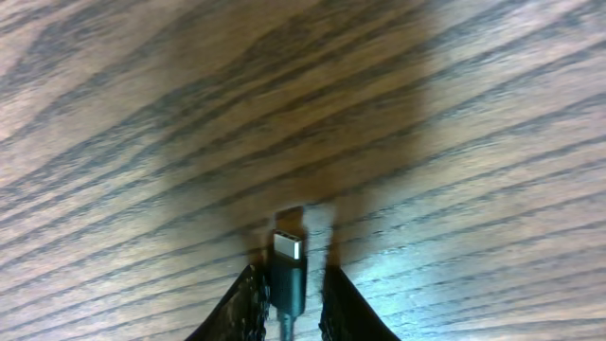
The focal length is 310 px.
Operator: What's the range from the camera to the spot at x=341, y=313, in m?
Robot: 0.068 m
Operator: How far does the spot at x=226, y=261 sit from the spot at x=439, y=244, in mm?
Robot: 64 mm
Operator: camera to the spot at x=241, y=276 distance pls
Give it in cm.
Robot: 8.3 cm
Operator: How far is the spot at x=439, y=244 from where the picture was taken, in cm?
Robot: 8.7 cm
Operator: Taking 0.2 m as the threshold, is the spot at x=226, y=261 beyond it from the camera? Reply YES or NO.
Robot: NO
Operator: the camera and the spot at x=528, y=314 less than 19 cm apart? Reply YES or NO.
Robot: YES
